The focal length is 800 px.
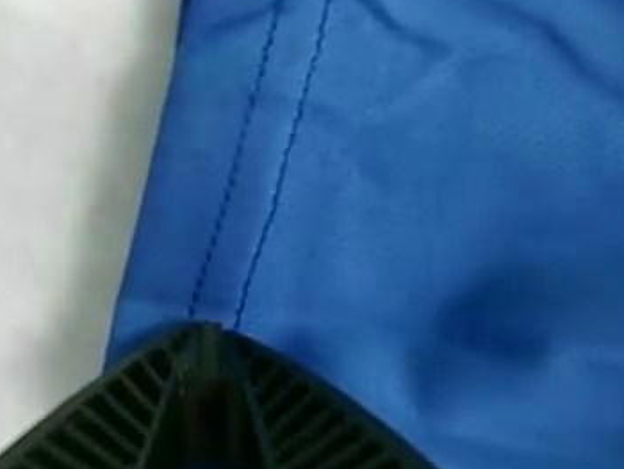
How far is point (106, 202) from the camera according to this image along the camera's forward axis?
0.13m

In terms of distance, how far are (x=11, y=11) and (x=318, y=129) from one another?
0.174ft

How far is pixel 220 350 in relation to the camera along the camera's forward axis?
4.80 inches

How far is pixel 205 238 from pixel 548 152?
0.192 feet

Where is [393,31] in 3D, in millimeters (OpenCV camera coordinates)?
(13, -33, 130)

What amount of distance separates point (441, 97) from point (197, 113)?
0.131 feet

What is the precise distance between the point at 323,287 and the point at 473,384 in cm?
3.1

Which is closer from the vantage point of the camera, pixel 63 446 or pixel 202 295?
pixel 63 446

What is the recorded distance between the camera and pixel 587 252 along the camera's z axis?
0.14 metres

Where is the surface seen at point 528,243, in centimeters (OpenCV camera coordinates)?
(3.7, 0.2, 14.0)

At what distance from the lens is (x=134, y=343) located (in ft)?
0.44

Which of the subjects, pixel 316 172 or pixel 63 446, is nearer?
pixel 63 446

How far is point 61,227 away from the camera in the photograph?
134mm

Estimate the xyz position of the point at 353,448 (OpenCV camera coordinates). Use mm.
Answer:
(5, 26, 100)

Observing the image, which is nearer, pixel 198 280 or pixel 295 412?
pixel 295 412

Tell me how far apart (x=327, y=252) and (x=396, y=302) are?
1.5cm

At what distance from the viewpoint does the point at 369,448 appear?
0.326ft

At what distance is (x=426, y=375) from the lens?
139 millimetres

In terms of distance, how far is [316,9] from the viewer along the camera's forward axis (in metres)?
0.13

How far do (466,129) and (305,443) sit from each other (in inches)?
2.40

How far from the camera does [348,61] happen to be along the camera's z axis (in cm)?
13.0
